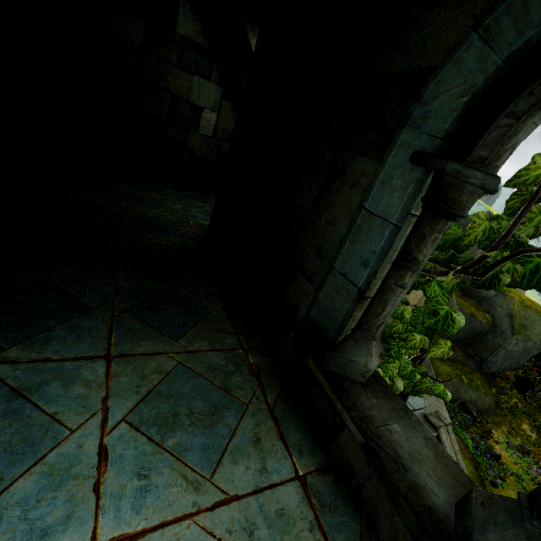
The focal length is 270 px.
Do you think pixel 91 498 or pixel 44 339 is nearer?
pixel 91 498

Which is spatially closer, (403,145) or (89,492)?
(89,492)

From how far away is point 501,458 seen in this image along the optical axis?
8.95m

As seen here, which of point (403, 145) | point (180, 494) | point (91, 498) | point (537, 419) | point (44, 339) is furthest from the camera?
point (537, 419)

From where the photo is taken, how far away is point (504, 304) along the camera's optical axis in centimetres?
1200

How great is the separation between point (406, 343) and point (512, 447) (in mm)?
12627

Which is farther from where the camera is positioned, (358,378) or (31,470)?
(358,378)

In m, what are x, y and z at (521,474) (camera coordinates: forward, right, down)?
(8.68, 8.04, 6.55)

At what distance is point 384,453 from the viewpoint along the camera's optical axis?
120cm

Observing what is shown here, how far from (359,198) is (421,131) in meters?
0.41

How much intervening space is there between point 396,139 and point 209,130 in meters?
4.79

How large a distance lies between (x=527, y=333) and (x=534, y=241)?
67852mm

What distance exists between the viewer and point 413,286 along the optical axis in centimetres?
162

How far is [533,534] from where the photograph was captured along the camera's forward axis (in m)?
0.82

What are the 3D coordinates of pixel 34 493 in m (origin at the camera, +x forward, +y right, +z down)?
(0.99, -0.86, 0.81)

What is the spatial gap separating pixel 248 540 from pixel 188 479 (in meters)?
0.33

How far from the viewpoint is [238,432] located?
1.44 metres

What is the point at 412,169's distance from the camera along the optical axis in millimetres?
1239

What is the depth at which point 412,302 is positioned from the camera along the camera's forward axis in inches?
153

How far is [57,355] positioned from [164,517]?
100cm

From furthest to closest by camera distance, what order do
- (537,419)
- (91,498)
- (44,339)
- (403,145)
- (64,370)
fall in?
(537,419) > (44,339) > (64,370) > (403,145) > (91,498)

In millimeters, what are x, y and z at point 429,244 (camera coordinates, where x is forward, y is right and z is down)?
(1291, 760, -123)

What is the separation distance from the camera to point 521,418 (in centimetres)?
1091
